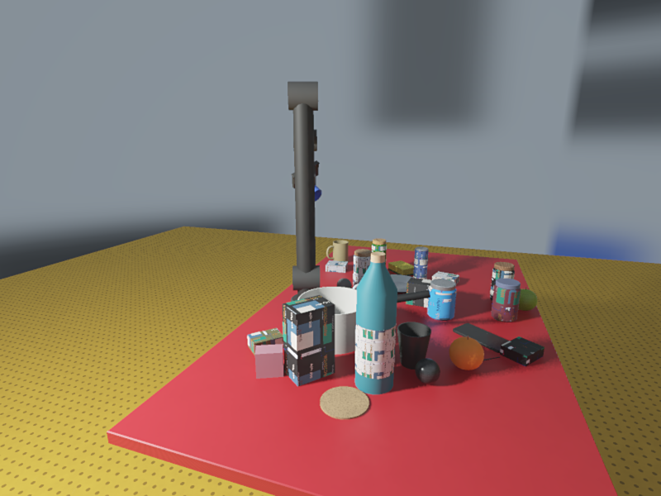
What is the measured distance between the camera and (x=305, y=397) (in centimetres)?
84.4

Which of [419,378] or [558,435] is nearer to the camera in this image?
[558,435]

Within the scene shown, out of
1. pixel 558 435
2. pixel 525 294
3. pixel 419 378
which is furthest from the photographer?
pixel 525 294

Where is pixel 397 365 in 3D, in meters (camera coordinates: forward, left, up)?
(0.963, -0.166, -0.294)

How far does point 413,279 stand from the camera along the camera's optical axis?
1.349 m

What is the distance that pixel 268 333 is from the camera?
1.051m

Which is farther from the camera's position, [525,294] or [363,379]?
[525,294]

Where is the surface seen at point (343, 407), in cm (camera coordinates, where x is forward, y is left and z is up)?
(80.5, -2.7, -33.2)

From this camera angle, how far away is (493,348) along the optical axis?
1028mm

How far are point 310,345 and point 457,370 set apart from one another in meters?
0.370

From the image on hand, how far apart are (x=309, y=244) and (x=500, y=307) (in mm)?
623

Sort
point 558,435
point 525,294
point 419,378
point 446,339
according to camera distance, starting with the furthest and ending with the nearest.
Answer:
point 525,294 > point 446,339 > point 419,378 > point 558,435

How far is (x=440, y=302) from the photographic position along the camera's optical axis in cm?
118.9

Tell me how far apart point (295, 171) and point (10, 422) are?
217.6 cm

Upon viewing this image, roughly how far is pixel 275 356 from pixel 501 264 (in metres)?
0.847

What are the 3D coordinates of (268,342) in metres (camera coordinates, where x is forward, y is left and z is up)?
(1.017, 0.164, -0.249)

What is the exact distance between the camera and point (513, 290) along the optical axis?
116.5 centimetres

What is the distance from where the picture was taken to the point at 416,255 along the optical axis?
1532 mm

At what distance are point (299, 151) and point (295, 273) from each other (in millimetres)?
381

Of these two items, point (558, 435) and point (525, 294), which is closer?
point (558, 435)

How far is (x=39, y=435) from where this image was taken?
6.502 feet

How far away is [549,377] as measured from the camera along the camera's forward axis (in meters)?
0.914

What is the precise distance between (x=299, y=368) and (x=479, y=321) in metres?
0.628
